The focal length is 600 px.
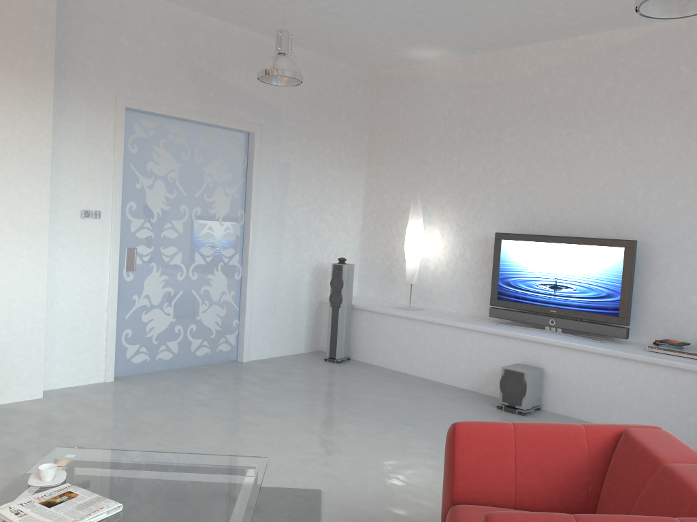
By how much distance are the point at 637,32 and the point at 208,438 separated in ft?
16.5

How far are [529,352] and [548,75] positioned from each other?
2.76 m

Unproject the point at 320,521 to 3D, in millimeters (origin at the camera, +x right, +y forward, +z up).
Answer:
(-142, 3110, -1345)

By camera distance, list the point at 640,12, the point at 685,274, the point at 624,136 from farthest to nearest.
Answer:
1. the point at 624,136
2. the point at 685,274
3. the point at 640,12

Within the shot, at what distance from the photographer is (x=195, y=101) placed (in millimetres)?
5864

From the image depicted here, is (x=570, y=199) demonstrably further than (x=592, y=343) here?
Yes

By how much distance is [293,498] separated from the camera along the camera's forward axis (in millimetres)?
3326

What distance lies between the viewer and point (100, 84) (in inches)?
204

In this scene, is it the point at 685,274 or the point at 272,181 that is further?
the point at 272,181

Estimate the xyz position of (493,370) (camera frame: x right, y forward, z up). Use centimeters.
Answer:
(139, 577, -105)

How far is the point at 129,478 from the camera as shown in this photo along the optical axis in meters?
2.80

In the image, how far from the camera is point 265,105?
648cm

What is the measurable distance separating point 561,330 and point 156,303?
395 cm

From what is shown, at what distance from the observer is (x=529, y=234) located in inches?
232

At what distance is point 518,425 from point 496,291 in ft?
11.8

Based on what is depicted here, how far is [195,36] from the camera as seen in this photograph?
5809mm

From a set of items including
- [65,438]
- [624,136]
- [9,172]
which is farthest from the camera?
[624,136]

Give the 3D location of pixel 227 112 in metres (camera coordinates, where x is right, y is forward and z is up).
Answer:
(-1.23, 6.14, 1.51)

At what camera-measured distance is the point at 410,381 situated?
6.14 meters

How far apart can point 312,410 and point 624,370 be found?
8.46 ft

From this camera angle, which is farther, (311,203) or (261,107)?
(311,203)

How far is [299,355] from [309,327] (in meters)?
0.38

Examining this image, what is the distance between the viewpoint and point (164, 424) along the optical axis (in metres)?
4.42
